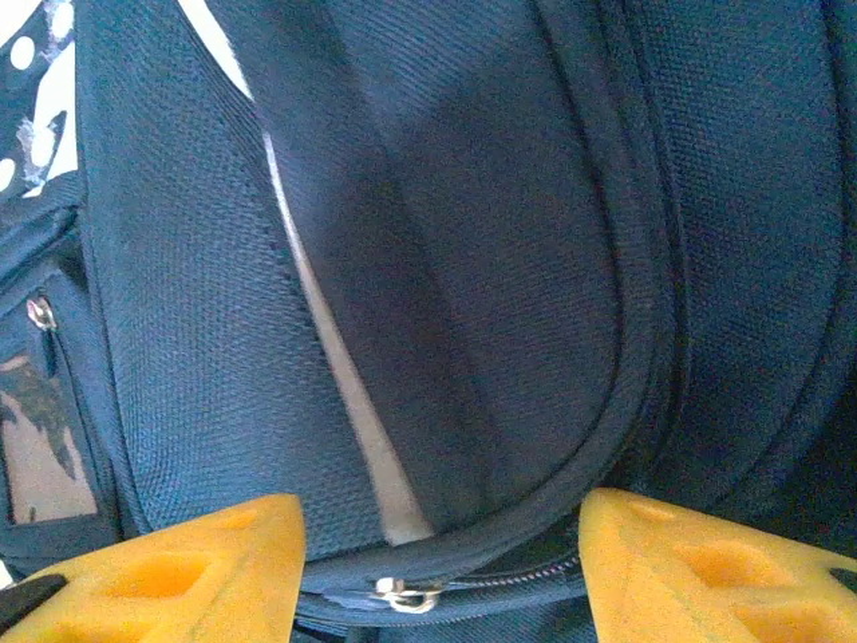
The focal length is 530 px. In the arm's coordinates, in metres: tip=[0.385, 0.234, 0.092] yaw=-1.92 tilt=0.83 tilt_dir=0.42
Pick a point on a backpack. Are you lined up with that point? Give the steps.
Backpack: at (525, 322)
Where the gripper would land if lowered straight down: (451, 517)
Gap right in the image: about 0.014 m
Gap up in the image: about 0.036 m
Image right, in the arm's axes = (cos(yaw), sin(yaw)) = (cos(-1.92), sin(-1.92)) = (-0.342, -0.940)
Image up, in the arm's axes = (-sin(yaw), cos(yaw)) = (0.940, -0.342)
Move = gap right * image right + gap up * image up = 0.014 * (-0.342, -0.940) + 0.036 * (0.940, -0.342) = (0.029, -0.025) m
Target = tip + move = (0.385, 0.234) + (0.029, -0.025) = (0.414, 0.209) m
Length of the move = sqrt(0.029^2 + (-0.025)^2) = 0.038 m
Lined up (within 0.02 m)? 0.038 >= 0.02, so no
